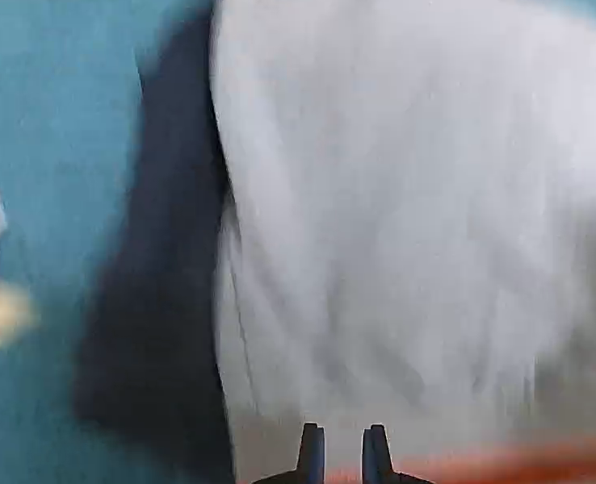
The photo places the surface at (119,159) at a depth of nine inches.
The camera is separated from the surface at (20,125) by nine inches.
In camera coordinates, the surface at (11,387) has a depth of seven inches.
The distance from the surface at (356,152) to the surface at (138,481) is six inches.
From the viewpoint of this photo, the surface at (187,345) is eight inches away.
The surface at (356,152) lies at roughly seven inches from the camera.
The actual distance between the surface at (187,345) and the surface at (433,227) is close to four inches.
